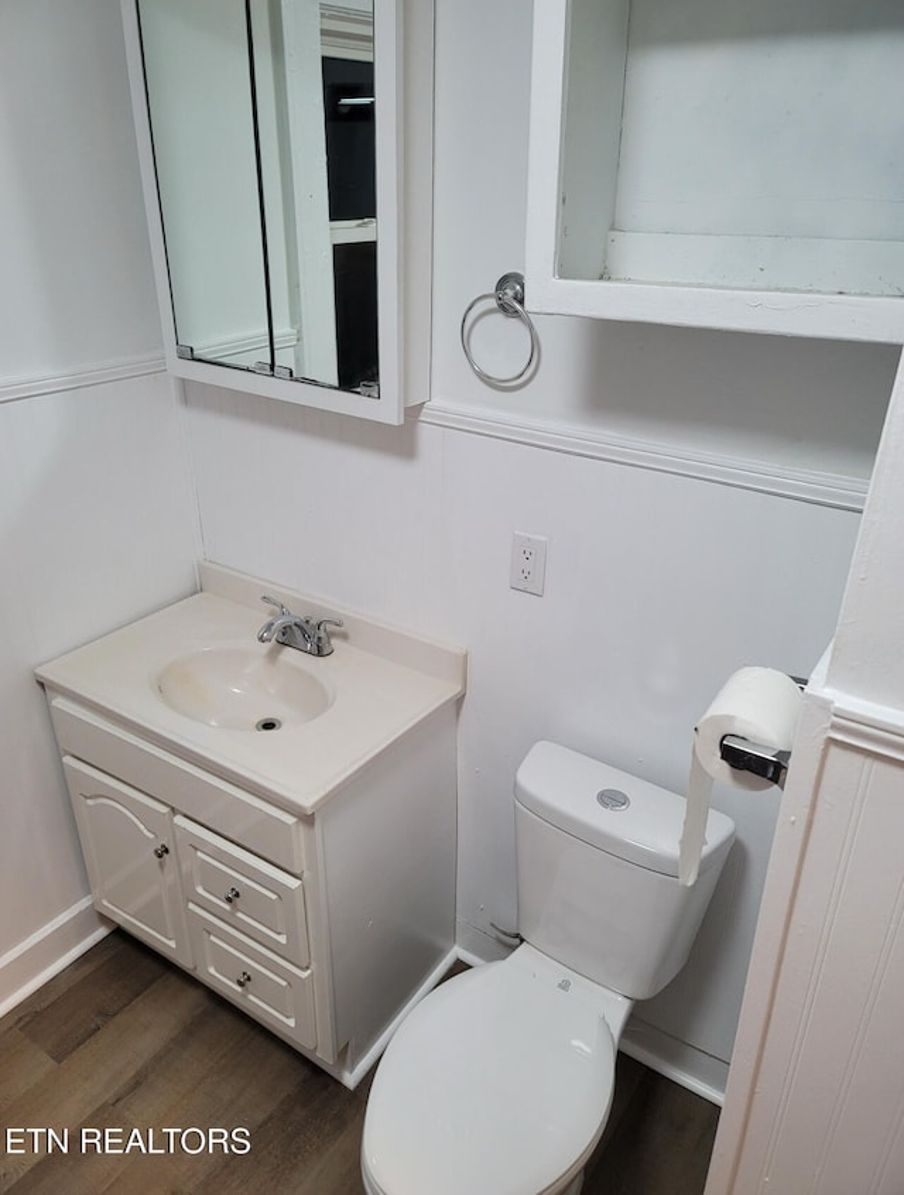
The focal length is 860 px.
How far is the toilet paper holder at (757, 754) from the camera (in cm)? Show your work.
Endpoints: (796, 676), (771, 785)
Real span ≈ 10.6 cm
Apparent span = √((796 − 771)² + (785 − 676)²) = 112 px
Depth = focal length × real span / apparent span = 860 × 10.6 / 112 = 81.4 cm
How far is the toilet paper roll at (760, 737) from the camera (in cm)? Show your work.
Endpoints: (744, 667), (690, 886)
Real span ≈ 22.2 cm
Apparent span = √((744 − 690)² + (886 − 667)²) = 226 px
Depth = focal length × real span / apparent span = 860 × 22.2 / 226 = 84.5 cm
